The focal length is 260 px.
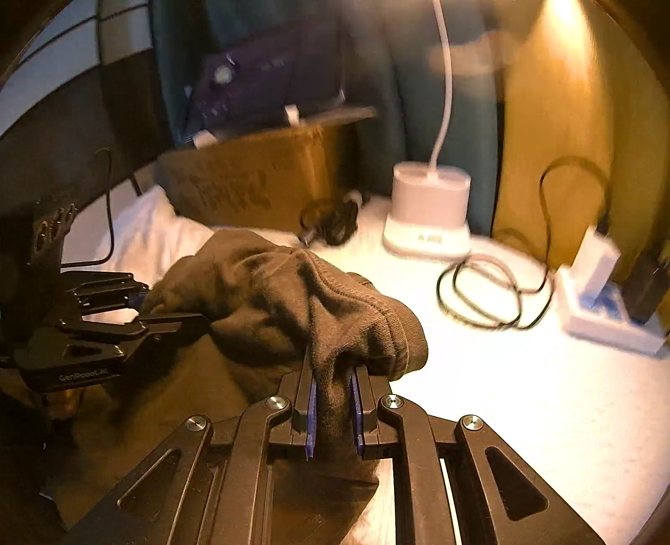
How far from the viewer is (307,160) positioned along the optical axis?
24.4 centimetres

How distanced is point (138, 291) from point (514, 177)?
0.37m

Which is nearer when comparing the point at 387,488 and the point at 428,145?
the point at 387,488

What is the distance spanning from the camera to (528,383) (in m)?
0.15

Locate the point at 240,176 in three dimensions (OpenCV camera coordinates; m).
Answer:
(-0.114, -0.135, 0.278)

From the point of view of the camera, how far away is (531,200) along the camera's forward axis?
0.21 meters

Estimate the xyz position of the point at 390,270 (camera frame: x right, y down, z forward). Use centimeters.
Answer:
(5.7, -1.8, 25.7)

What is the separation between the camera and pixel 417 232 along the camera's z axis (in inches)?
10.95

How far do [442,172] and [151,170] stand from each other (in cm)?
47.8

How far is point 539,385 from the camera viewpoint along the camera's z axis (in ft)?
0.48

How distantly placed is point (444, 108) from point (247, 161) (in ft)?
0.73

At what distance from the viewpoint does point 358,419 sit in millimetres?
75

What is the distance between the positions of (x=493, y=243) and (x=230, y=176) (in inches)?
13.21

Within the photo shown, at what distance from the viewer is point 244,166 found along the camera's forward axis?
0.868 ft

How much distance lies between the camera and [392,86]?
0.715 feet

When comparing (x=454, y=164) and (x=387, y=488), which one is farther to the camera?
(x=454, y=164)

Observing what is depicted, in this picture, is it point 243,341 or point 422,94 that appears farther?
point 422,94

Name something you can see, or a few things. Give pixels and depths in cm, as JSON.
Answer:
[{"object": "cardboard box", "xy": [251, 185], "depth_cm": 28.2}]
